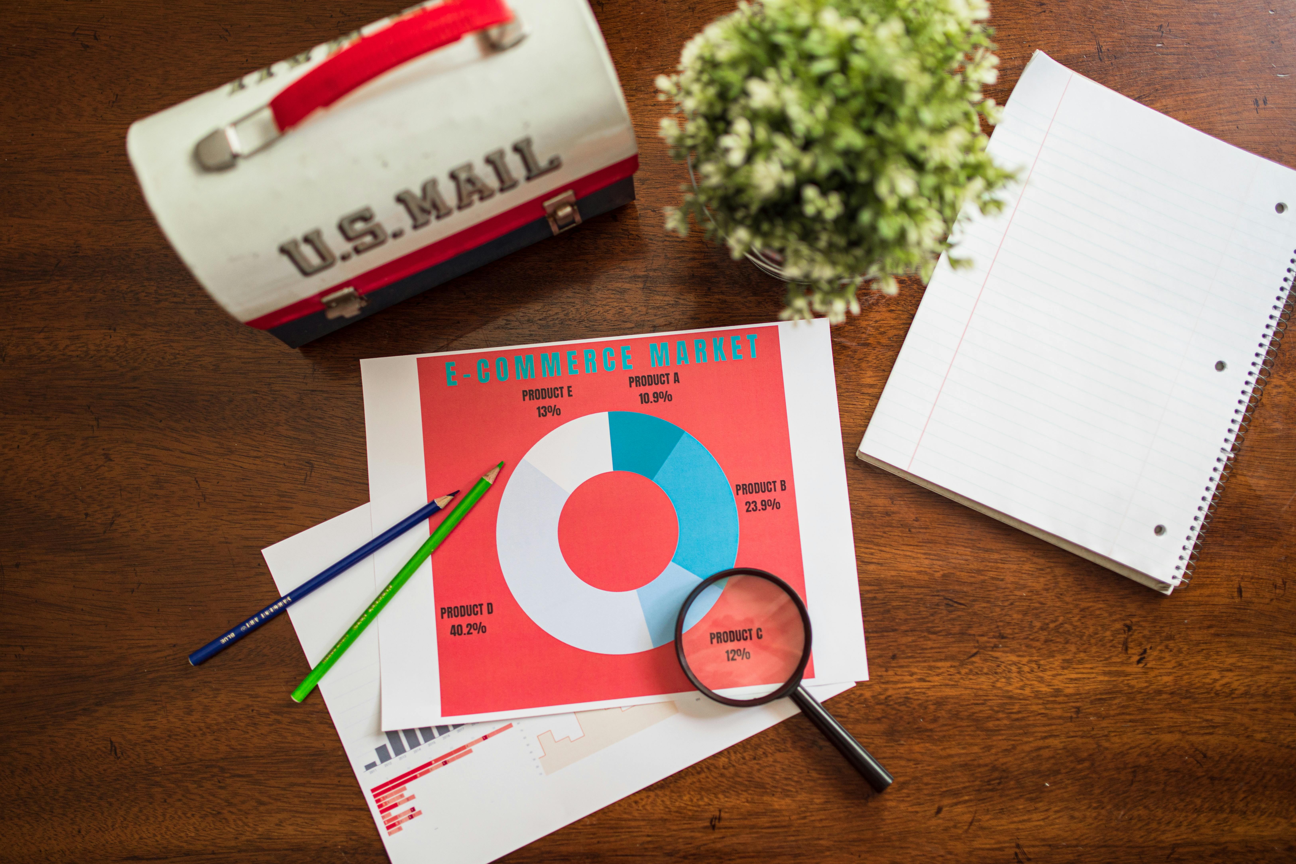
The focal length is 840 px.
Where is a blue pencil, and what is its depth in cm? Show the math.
Pixel: (316, 580)
Edge pixels: (189, 663), (456, 490)
Apparent size = sqrt((456 - 189)^2 + (663 - 490)^2) = 318 px
Physical size: about 18.3 cm
Distance from the camera = focal length * physical size / apparent size = 840 * 18.3 / 318 = 48.3 cm
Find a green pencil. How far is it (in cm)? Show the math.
Pixel: (397, 582)
Edge pixels: (296, 698), (503, 463)
Apparent size = sqrt((503 - 296)^2 + (698 - 463)^2) = 313 px
Physical size: about 18.0 cm
Distance from the camera = focal length * physical size / apparent size = 840 * 18.0 / 313 = 48.3 cm
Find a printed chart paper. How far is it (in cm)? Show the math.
Pixel: (603, 512)
Edge pixels: (377, 570), (840, 442)
Apparent size = sqrt((840 - 377)^2 + (570 - 442)^2) = 480 px
Physical size: about 28.0 cm
Distance from the camera = focal length * physical size / apparent size = 840 * 28.0 / 480 = 49.0 cm
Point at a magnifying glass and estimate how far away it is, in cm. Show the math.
Pixel: (758, 653)
Edge pixels: (696, 588), (885, 788)
Apparent size = sqrt((885 - 696)^2 + (788 - 588)^2) = 275 px
Physical size: about 15.8 cm
Distance from the camera = focal length * physical size / apparent size = 840 * 15.8 / 275 = 48.3 cm
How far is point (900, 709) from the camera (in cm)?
48.3
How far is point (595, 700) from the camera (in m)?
0.480
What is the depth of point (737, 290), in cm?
49.3
